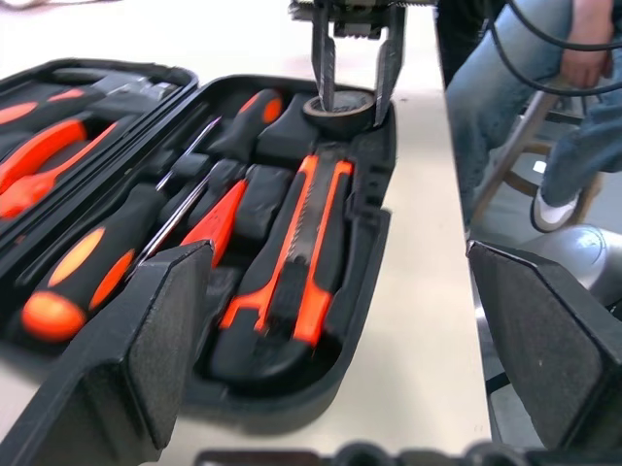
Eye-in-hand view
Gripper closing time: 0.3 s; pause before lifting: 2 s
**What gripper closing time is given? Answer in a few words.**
0.3 s

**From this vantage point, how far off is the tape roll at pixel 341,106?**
Maybe 25.9 centimetres.

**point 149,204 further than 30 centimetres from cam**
no

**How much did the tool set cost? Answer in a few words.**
Can't tell from the photo.

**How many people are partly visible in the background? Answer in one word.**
One

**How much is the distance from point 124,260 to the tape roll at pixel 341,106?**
Around 16.9 centimetres, point to point.

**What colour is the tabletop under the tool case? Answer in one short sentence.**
The tabletop is white.

